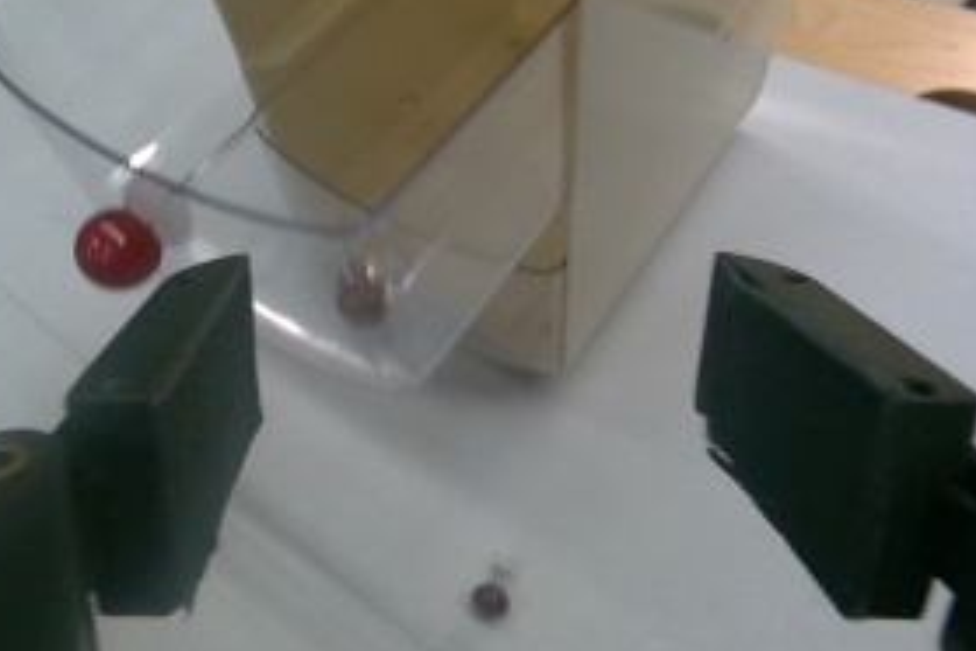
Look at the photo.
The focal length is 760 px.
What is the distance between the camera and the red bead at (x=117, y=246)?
about 0.154 m
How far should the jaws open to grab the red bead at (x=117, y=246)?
about 0.016 m
